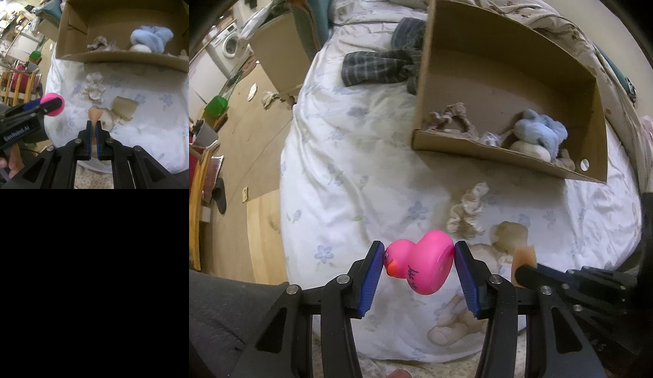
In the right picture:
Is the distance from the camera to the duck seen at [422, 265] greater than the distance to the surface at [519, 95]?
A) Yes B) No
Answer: B)
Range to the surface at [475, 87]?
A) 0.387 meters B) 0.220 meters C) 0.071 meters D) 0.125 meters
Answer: B)
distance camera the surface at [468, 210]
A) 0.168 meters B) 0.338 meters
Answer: A)
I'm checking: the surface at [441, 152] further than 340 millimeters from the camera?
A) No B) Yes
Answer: A)
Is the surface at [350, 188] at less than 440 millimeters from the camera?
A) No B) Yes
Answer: B)
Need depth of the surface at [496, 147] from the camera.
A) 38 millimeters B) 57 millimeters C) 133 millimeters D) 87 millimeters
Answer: C)
